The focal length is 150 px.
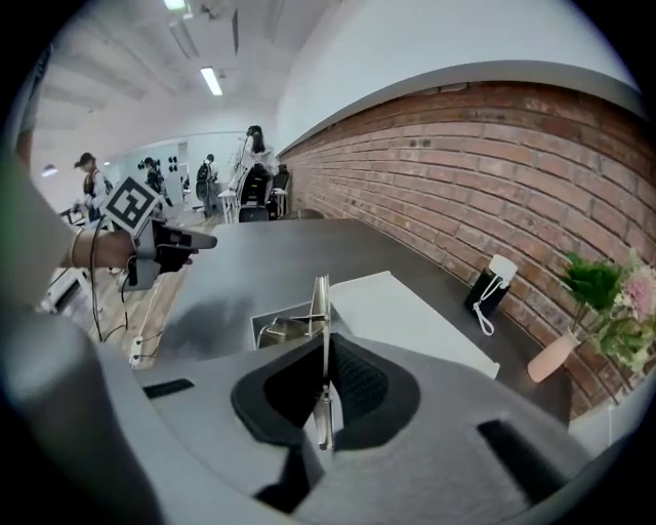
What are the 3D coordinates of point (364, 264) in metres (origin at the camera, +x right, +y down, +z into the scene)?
(0.109, 0.017, 0.470)

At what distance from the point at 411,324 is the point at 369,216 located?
75.8cm

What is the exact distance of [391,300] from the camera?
0.738 feet

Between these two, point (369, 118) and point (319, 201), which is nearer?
point (369, 118)

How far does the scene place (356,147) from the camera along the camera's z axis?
857 mm

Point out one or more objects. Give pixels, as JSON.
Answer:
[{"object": "tray", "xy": [270, 326]}]

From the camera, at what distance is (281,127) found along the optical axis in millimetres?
2416

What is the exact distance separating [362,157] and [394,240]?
55.5 cm

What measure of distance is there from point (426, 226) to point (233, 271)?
0.680 metres

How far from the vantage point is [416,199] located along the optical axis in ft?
1.865

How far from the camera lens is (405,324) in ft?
0.615

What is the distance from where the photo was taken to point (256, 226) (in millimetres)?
665

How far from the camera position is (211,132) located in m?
2.633

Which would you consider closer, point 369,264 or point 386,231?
point 369,264

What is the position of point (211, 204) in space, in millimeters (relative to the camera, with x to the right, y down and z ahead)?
(-2814, -1297, 3077)

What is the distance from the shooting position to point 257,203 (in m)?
1.469

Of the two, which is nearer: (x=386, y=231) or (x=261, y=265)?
(x=261, y=265)

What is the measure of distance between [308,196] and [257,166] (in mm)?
701
